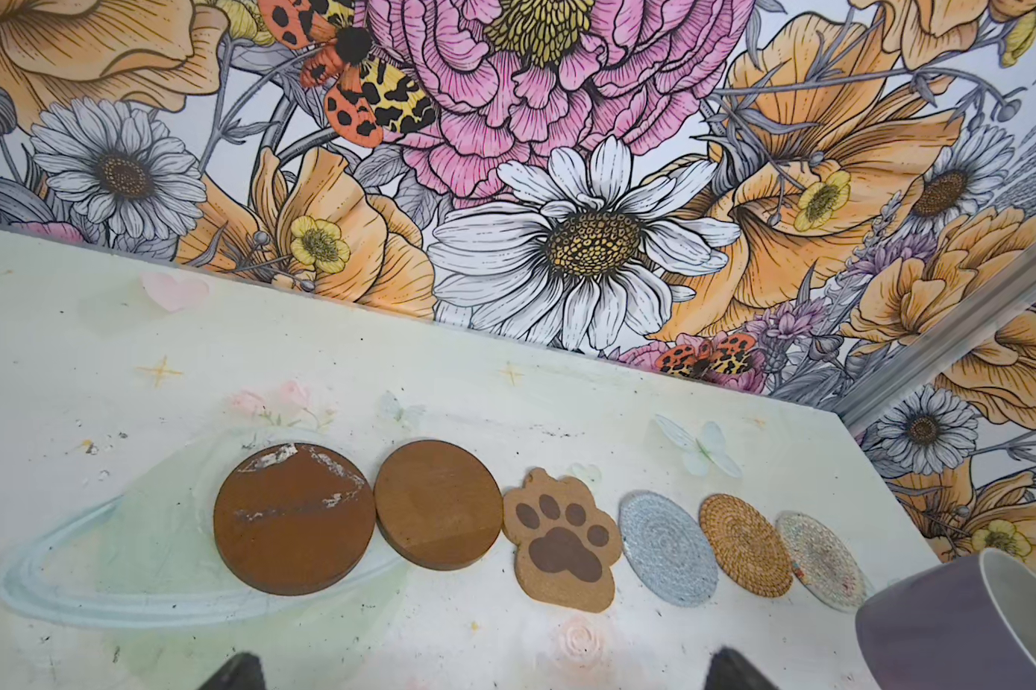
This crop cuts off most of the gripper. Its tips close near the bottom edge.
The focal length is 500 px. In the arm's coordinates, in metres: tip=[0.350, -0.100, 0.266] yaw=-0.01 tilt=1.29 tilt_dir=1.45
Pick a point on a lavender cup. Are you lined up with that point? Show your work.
Lavender cup: pixel (951, 638)
Spot straight below the gripper: below the picture
Offset right in the picture ≈ 0.327 m
Offset up in the picture ≈ 0.085 m
Picture right, in the arm's axes = (cos(yaw), sin(yaw)) = (cos(-0.01), sin(-0.01)) = (1.000, -0.010)
Picture up, in the arm's axes = (-sin(yaw), cos(yaw)) = (0.010, 1.000)
Move = offset right × picture right + offset up × picture up = 0.327 × (1.000, -0.010) + 0.085 × (0.010, 1.000) = (0.328, 0.082) m
Target = tip + move = (0.350, -0.100) + (0.328, 0.082) = (0.678, -0.018) m
Distance to move = √(0.328² + 0.082²) = 0.338 m
Lined up (within 0.02 m)? 0.338 ≥ 0.02, so no
